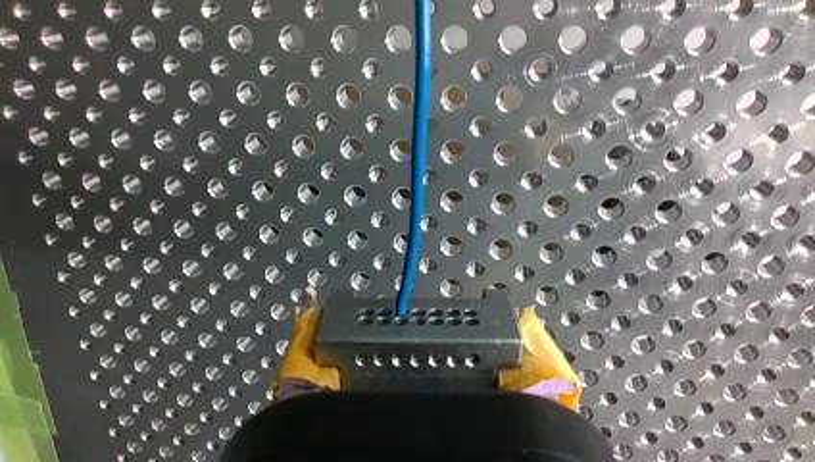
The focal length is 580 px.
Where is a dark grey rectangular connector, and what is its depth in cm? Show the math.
Location: (439, 349)
Edge pixels: (318, 339), (519, 339)
Size in the image = 519 - 318 = 201 px
Actual size ≈ 4.0 cm
Depth = focal length × actual size / size in the image = 580 × 4.0 / 201 = 11.5 cm
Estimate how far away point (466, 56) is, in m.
0.205
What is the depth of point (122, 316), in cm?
28.9
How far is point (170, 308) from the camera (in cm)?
28.1
